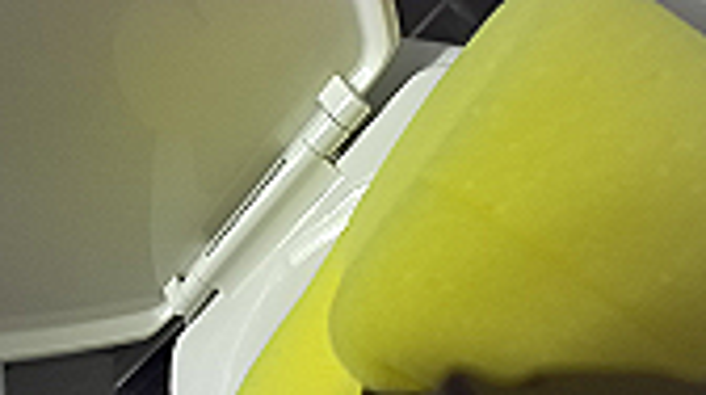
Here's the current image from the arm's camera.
point (73, 329) depth: 27 cm
camera-to-point (107, 334) distance: 28 cm
